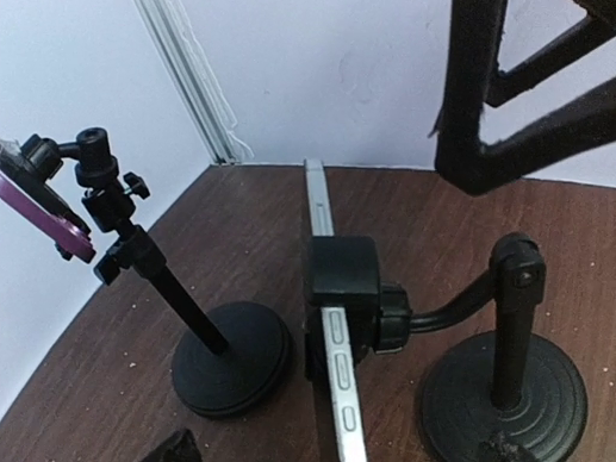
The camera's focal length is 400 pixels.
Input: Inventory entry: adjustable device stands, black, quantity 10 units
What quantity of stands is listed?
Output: 10 units
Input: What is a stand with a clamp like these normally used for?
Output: Holding
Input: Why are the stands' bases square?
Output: The stands' bases are round, not square.
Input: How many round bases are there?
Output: There are two round bases.
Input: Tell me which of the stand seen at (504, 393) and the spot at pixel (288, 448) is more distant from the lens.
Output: The spot at pixel (288, 448).
